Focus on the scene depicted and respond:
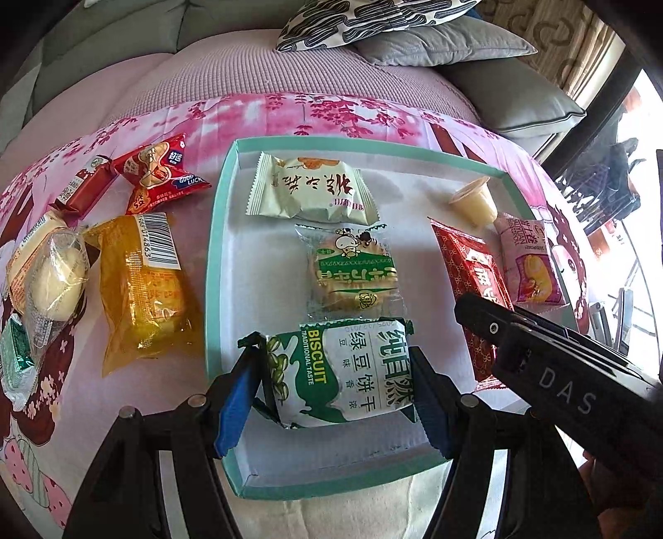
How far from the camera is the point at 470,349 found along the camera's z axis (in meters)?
0.126

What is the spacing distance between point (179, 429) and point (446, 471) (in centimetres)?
16.1

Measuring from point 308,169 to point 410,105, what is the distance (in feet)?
0.927

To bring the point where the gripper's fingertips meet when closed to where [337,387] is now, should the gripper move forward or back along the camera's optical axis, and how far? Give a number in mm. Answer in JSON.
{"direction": "back", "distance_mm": 36}

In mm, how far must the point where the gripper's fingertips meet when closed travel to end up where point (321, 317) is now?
19

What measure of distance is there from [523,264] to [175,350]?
0.854 ft

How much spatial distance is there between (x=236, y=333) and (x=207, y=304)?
3.1 cm

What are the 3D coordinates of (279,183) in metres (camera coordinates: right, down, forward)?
(-0.036, -0.073, 0.170)

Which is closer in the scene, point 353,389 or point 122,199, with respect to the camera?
point 353,389

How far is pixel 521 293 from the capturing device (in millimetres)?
159

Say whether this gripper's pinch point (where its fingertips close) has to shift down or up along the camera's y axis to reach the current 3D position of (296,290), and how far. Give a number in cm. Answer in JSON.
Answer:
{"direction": "up", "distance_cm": 3.2}

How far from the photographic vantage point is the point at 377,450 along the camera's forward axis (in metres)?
0.127

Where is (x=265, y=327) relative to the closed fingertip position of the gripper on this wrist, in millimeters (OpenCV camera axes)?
(-38, -10, 14)

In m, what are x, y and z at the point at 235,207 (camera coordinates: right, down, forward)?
(-0.069, -0.057, 0.170)

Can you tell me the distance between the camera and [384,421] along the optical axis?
0.134 meters

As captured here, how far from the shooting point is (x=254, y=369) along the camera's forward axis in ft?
0.331

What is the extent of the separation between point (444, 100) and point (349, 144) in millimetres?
333

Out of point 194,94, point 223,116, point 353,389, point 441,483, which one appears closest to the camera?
point 353,389

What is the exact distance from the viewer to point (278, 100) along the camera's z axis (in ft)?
0.783

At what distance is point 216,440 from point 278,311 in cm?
9.3

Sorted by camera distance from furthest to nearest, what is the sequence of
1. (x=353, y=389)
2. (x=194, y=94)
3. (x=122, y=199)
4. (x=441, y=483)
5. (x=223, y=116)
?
(x=194, y=94), (x=223, y=116), (x=122, y=199), (x=441, y=483), (x=353, y=389)

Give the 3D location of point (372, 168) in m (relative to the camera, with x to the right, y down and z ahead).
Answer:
(0.038, -0.106, 0.210)

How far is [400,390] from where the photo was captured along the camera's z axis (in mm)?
97

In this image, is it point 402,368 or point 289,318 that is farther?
point 289,318

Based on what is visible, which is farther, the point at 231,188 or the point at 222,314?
the point at 231,188

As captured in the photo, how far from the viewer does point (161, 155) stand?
0.460 feet

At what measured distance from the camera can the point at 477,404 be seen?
6.9 cm
